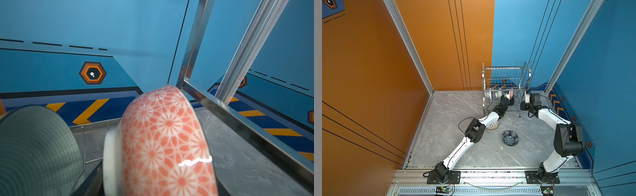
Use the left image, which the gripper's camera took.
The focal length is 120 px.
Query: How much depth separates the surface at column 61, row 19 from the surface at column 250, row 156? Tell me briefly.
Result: Roughly 4.8 in.
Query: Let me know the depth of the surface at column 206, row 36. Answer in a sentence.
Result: It's about 12.4 in away.
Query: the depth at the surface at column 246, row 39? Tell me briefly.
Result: Somewhere near 14.9 in.
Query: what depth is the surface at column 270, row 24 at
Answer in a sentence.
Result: The depth is 13.6 in.
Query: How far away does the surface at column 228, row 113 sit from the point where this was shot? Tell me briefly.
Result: Close to 4.5 in.
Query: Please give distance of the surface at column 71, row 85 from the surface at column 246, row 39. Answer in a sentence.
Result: It comes to 19.8 in.
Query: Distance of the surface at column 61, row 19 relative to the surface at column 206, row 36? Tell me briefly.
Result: Around 12.5 in, point to point.
